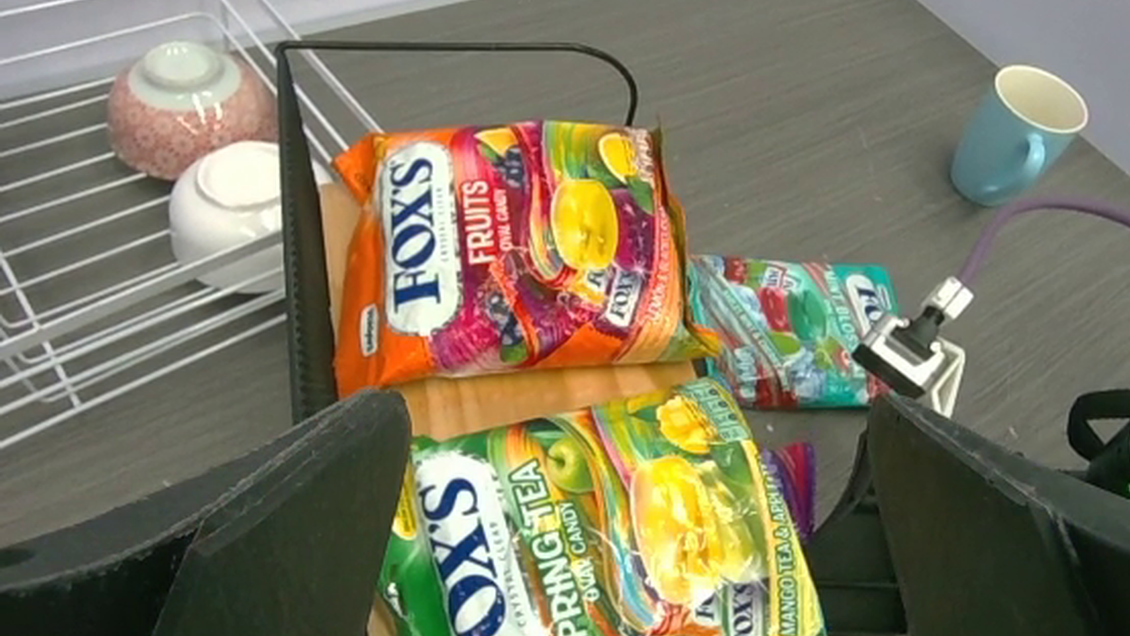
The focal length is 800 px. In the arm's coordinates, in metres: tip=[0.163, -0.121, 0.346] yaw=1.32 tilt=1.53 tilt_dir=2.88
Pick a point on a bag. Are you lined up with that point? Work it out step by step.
Bag: at (515, 247)
Going straight down, the gripper lands at: (569, 624)
Offset right in the picture ≈ -0.032 m
Offset up in the picture ≈ 0.148 m
Picture right, in the arm's axes = (cos(yaw), sin(yaw)) = (cos(1.32), sin(1.32)) = (0.248, 0.969)
Picture up, in the arm's axes = (-sin(yaw), cos(yaw)) = (-0.969, 0.248)
Move = offset right · picture right + offset up · picture up = -0.032 · (0.248, 0.969) + 0.148 · (-0.969, 0.248) = (-0.151, 0.006) m
New position = tip + move = (0.163, -0.121) + (-0.151, 0.006) = (0.012, -0.115) m
Distance to move = √((-0.151)² + 0.006²) = 0.151 m
Lined up (within 0.02 m)? 0.151 ≥ 0.02, so no
